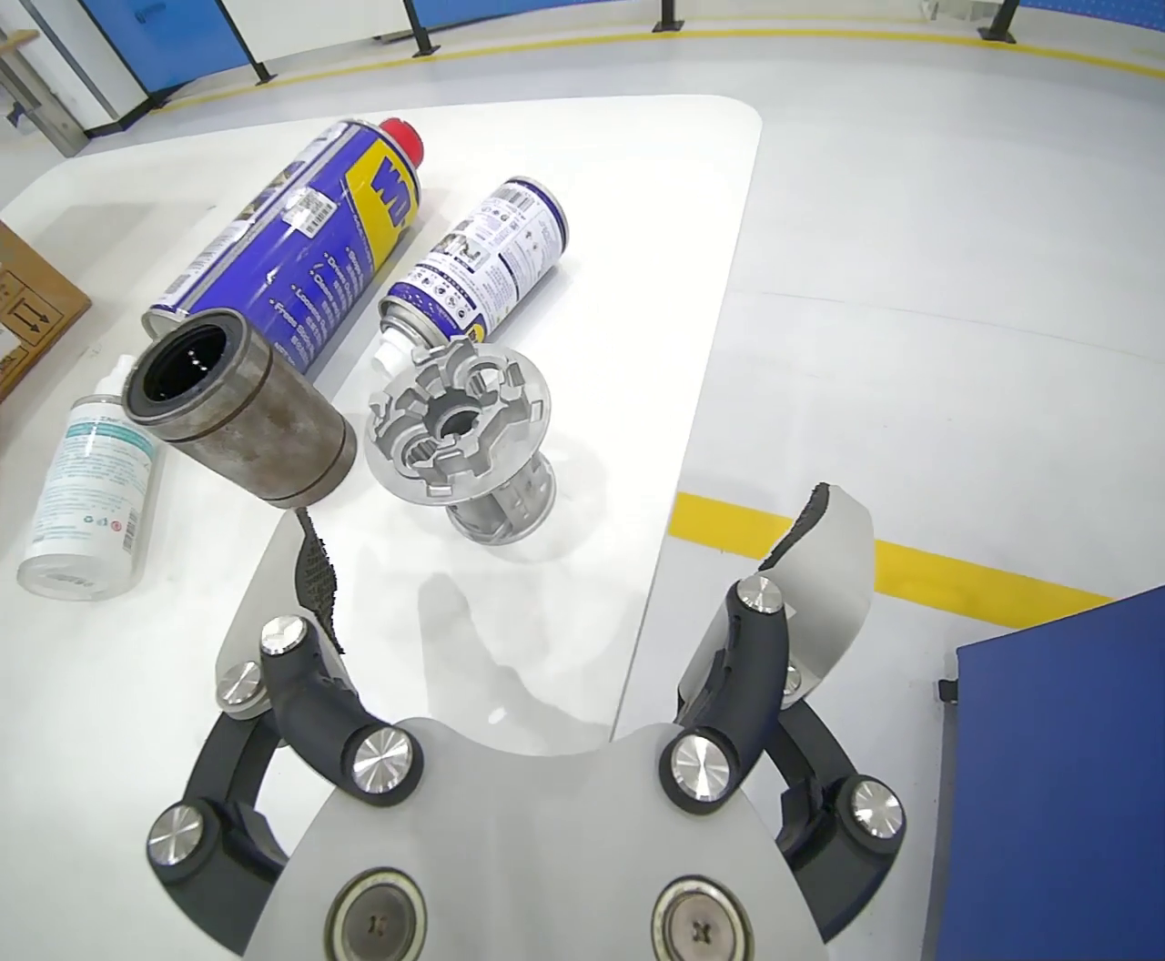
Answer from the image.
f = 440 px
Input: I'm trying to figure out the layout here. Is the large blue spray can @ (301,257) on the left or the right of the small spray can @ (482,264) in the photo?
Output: Left.
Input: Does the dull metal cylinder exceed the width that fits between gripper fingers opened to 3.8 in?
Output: No.
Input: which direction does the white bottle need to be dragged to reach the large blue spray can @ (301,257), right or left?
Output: Right.
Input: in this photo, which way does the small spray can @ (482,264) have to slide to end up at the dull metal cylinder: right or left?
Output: Left.
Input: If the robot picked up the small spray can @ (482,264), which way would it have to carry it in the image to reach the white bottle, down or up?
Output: Down.
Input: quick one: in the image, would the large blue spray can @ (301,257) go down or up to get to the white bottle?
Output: Down.
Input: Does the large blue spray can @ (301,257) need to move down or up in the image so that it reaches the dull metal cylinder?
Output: Down.
